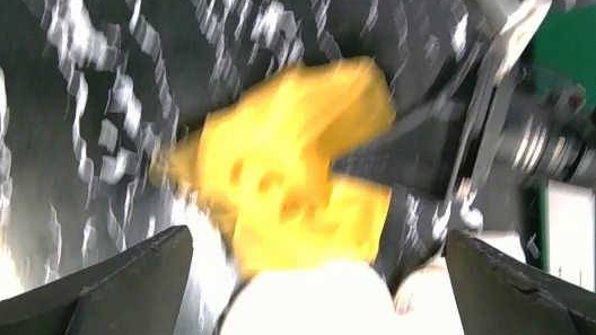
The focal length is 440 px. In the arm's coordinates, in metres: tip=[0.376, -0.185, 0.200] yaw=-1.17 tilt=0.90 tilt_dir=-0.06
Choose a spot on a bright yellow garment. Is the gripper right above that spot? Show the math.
Bright yellow garment: pixel (254, 165)
Spot straight below the gripper: (200, 189)
Gap right in the picture ≈ 0.034 m
Gap up in the picture ≈ 0.016 m
Picture right, in the arm's axes = (cos(yaw), sin(yaw)) = (cos(-1.17), sin(-1.17)) = (0.390, -0.921)
Picture up, in the arm's axes = (-sin(yaw), cos(yaw)) = (0.921, 0.390)
Move = gap right · picture right + gap up · picture up = 0.034 · (0.390, -0.921) + 0.016 · (0.921, 0.390) = (0.028, -0.025) m
Target = tip + move = (0.376, -0.185) + (0.028, -0.025) = (0.404, -0.210) m
Distance to move = √(0.028² + (-0.025)²) = 0.038 m
Lined up (within 0.02 m)? 0.038 ≥ 0.02, so no
